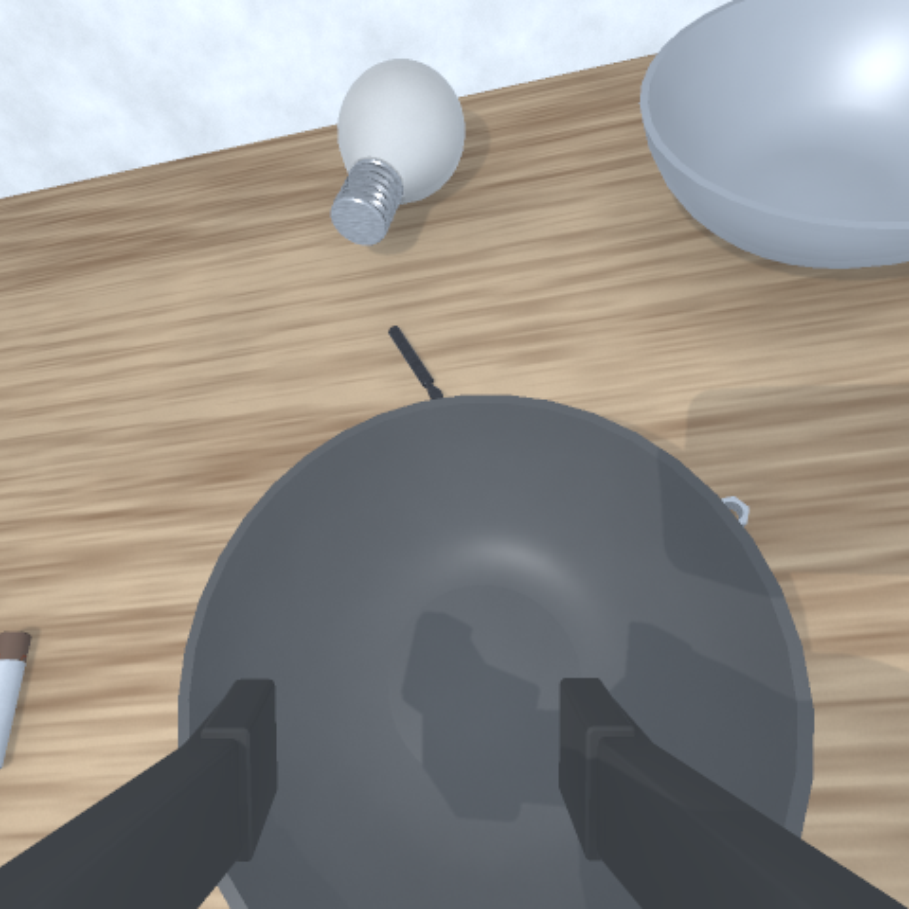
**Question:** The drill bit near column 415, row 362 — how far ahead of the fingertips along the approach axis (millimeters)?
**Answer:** 136 mm from the fingertips.

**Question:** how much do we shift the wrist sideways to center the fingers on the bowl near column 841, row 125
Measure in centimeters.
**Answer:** Around 18 cm to the right.

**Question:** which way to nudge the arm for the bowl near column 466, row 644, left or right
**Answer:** That's right.

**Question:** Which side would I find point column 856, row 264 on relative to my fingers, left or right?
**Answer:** Point column 856, row 264? right.

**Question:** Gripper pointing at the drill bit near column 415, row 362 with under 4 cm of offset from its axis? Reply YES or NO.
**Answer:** NO

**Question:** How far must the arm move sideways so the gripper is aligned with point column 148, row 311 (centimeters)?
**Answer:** Probably 13 cm to the left.

